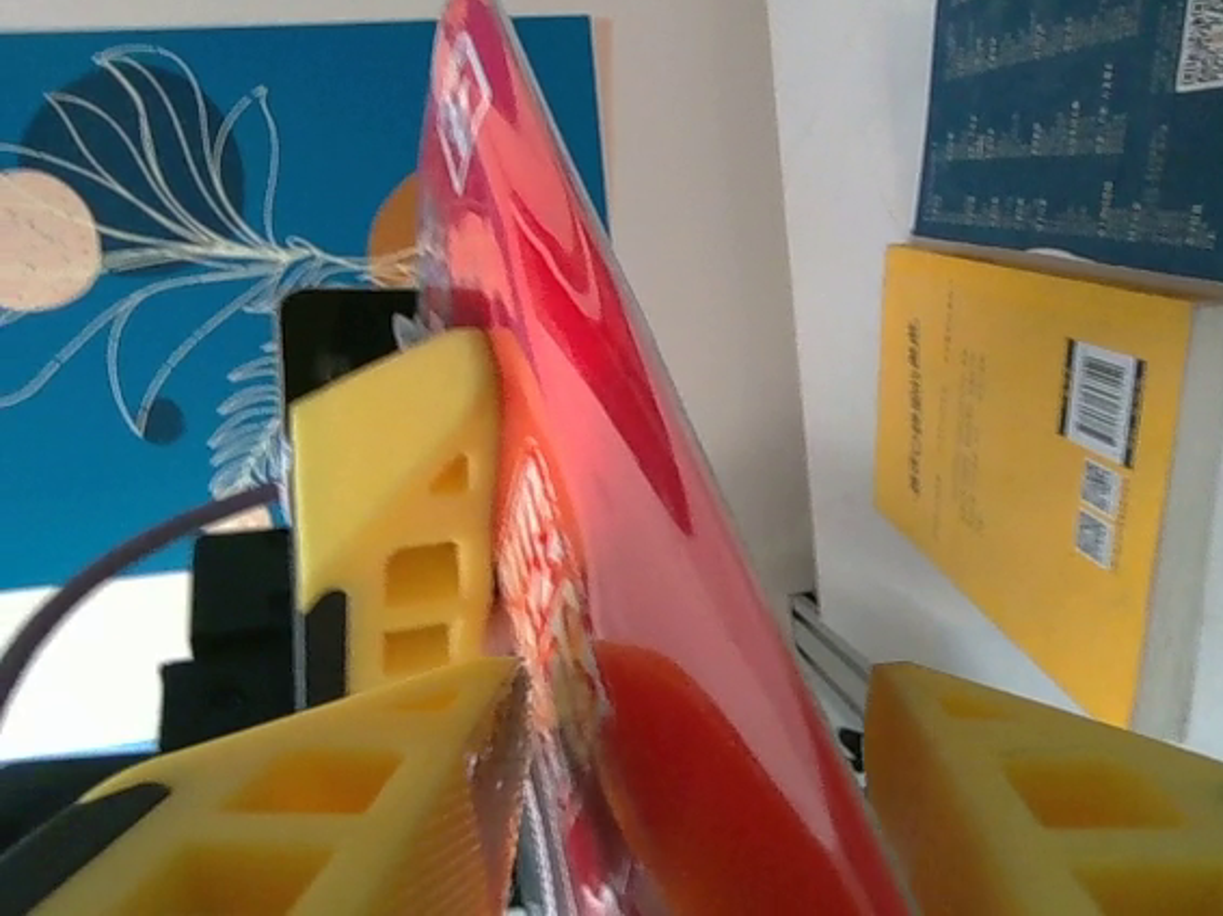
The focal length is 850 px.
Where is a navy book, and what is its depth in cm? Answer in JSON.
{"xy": [1131, 83], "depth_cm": 24.6}
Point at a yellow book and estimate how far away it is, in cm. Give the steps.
Position in the image: (1053, 402)
Edge pixels: (1020, 644), (1063, 269)
Apparent size = √((1063 - 1020)² + (644 - 269)²) = 377 px
True size ≈ 14.2 cm
Depth = focal length · true size / apparent size = 850 · 14.2 / 377 = 32.0 cm
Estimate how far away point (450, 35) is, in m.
0.13
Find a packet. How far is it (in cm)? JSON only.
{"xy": [694, 787], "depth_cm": 7.1}
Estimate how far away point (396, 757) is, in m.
0.07
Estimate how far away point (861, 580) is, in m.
0.55
